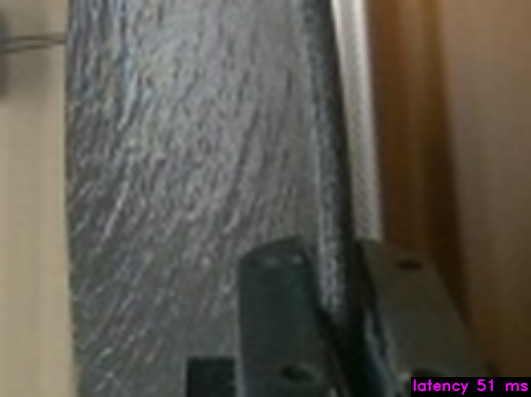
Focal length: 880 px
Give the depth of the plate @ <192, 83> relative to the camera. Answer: About 18.9 cm.
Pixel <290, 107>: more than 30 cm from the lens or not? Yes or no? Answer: No.
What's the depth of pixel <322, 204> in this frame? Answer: 9.9 cm from the camera.
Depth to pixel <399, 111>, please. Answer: Roughly 24.8 cm.
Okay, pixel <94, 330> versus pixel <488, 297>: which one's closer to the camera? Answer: The nearer one is pixel <488, 297>.
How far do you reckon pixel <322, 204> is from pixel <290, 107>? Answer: Approximately 4.7 cm.
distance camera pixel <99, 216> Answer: That's 24.2 cm.
